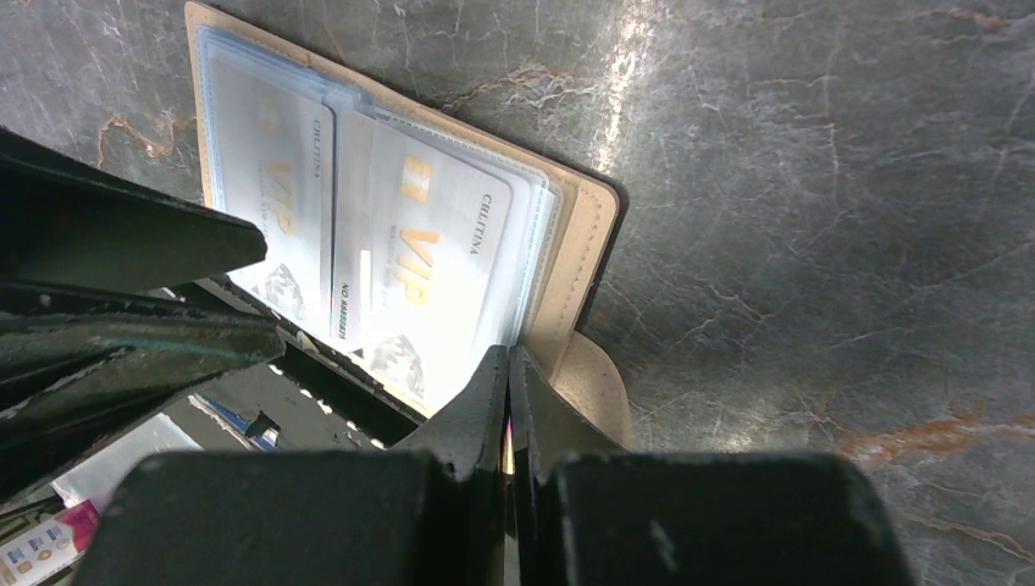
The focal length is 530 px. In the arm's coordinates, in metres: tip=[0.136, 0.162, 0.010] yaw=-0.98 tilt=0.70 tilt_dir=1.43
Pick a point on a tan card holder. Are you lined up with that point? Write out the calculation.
Tan card holder: at (587, 216)
Going straight down, the gripper lands at: (522, 345)
Offset right in the image ≈ 0.020 m
Offset up in the image ≈ 0.043 m
Image right, in the arm's axes = (cos(yaw), sin(yaw)) = (cos(-0.98), sin(-0.98)) = (0.557, -0.830)
Image up, in the arm's axes = (-sin(yaw), cos(yaw)) = (0.830, 0.557)
Move = offset right * image right + offset up * image up = 0.020 * (0.557, -0.830) + 0.043 * (0.830, 0.557) = (0.047, 0.007) m
Goal = tip + move = (0.136, 0.162) + (0.047, 0.007) = (0.183, 0.169) m
Distance to move = sqrt(0.047^2 + 0.007^2) = 0.048 m
Lined up (within 0.02 m)? 0.048 >= 0.02, so no
